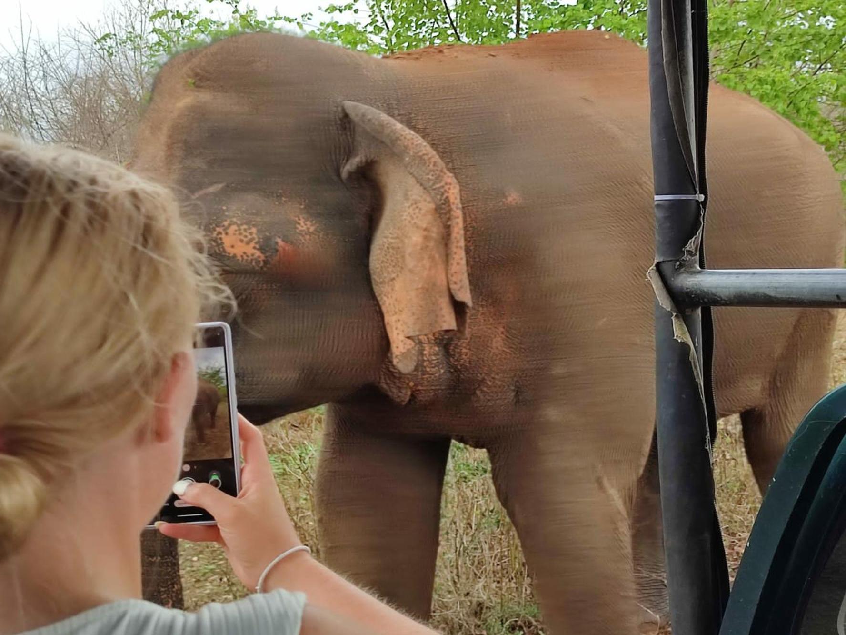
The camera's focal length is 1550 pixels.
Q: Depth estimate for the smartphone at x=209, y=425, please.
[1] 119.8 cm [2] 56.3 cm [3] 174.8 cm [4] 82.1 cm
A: 1
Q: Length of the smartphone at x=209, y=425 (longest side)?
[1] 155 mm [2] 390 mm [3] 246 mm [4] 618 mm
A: 1
